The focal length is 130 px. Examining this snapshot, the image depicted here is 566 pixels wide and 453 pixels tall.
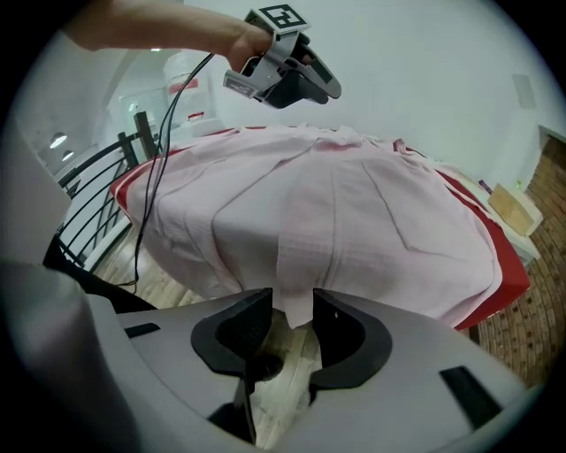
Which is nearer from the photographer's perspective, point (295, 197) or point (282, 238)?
point (282, 238)

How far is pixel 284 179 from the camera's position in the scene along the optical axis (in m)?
0.15

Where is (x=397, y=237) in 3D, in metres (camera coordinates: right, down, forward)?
(0.089, 0.010, 0.092)

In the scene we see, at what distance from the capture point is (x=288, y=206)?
4.59 inches

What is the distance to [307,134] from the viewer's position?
297mm

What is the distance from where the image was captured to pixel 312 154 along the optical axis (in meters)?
0.22

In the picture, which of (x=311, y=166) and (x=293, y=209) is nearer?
(x=293, y=209)

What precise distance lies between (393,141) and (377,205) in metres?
0.39

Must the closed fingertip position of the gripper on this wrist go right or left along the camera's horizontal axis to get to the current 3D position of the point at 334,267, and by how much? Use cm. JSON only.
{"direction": "right", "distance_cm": 4.6}

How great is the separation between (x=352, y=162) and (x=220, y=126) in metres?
0.93

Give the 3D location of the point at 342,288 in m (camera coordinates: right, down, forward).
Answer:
(0.048, 0.057, 0.108)

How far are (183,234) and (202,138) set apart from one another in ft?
1.63

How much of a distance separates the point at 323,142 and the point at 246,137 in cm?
19.7

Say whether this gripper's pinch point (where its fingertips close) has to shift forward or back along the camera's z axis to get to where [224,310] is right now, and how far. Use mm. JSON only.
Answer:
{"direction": "back", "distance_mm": 42}

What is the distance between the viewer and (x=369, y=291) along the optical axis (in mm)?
104

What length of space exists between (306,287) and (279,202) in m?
0.08

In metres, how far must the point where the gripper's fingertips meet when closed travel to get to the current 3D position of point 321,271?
0.04

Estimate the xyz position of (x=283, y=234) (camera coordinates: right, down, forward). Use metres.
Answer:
(-0.004, 0.007, 0.098)

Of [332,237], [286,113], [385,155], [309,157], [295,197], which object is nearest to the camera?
[332,237]

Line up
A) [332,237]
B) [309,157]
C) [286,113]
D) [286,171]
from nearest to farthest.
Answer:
[332,237] < [286,171] < [309,157] < [286,113]

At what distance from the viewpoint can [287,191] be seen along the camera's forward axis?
0.13m

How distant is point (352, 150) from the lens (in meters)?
0.25

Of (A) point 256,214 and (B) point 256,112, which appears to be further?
(B) point 256,112

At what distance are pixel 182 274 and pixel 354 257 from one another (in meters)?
0.21

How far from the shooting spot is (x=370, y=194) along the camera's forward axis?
5.27 inches

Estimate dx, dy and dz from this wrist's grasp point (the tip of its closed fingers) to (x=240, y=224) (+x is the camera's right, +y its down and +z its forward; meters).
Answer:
(-0.033, -0.054, -0.002)

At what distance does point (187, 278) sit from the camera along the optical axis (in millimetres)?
156
